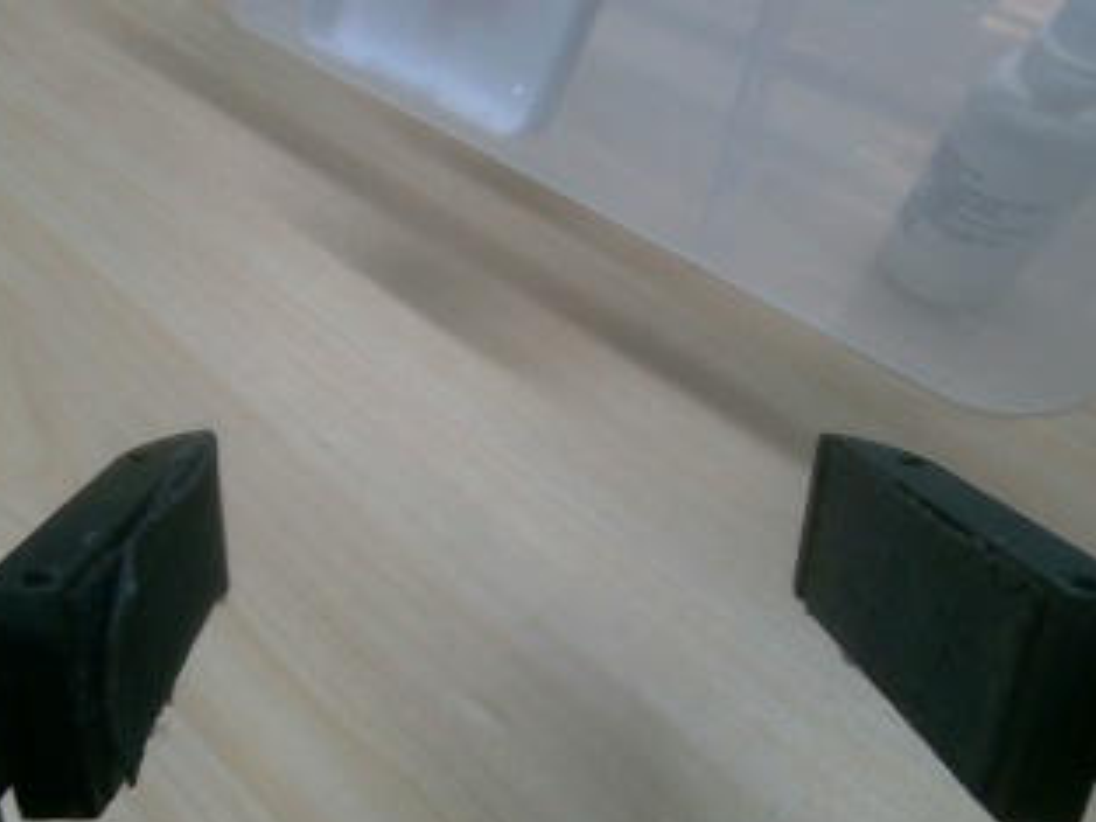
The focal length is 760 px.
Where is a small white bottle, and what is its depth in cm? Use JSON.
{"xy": [1003, 166], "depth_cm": 15.7}
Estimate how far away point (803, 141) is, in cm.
22.1
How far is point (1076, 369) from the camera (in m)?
0.17
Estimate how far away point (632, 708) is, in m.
0.15
